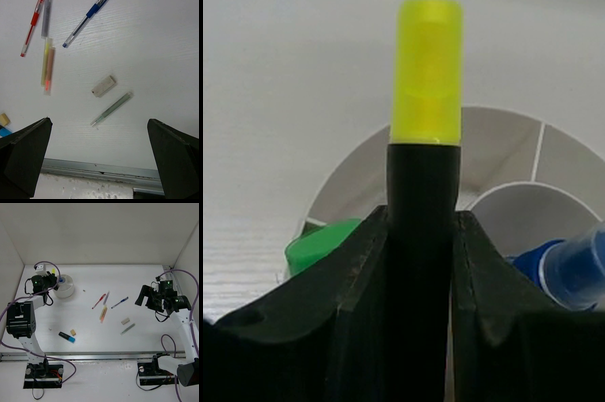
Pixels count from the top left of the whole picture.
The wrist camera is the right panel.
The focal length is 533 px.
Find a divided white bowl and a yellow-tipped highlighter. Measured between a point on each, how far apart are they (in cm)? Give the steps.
Divided white bowl: at (352, 181), depth ≈ 19.6 cm
Yellow-tipped highlighter: at (426, 90), depth ≈ 11.4 cm
Offset across the image ≈ 3.7 cm
Depth offset = 19.6 − 11.4 = 8.2 cm
Straight-line distance = √(offset across the image² + depth offset²) = √(3.7² + 8.2²) = 9.0 cm
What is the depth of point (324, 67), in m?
0.310
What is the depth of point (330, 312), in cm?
7.7
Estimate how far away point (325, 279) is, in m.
0.092
